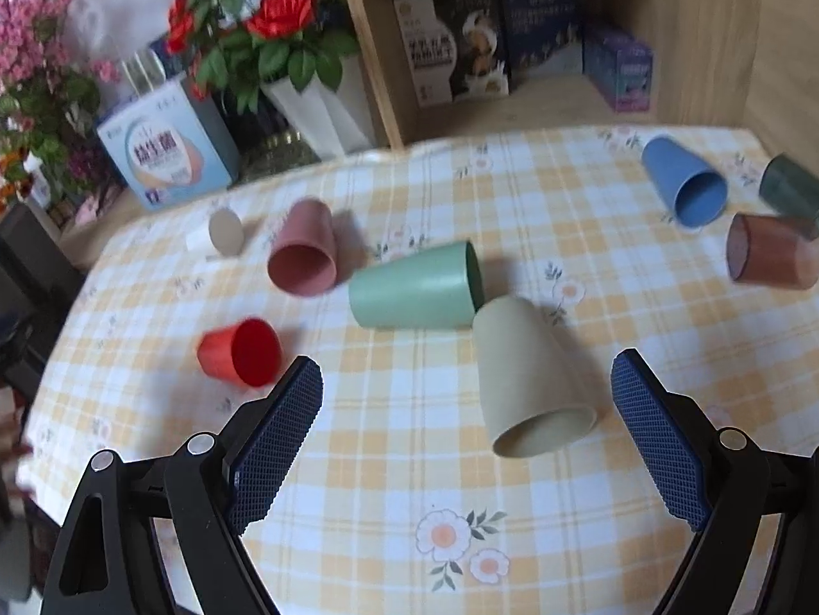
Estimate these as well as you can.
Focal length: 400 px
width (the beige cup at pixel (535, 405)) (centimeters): 6.2
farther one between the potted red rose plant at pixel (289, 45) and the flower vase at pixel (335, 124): flower vase
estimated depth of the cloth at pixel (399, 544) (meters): 0.222
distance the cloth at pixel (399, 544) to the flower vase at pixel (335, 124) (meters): 0.504
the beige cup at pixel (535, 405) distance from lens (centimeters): 21.6
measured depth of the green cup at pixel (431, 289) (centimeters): 30.4
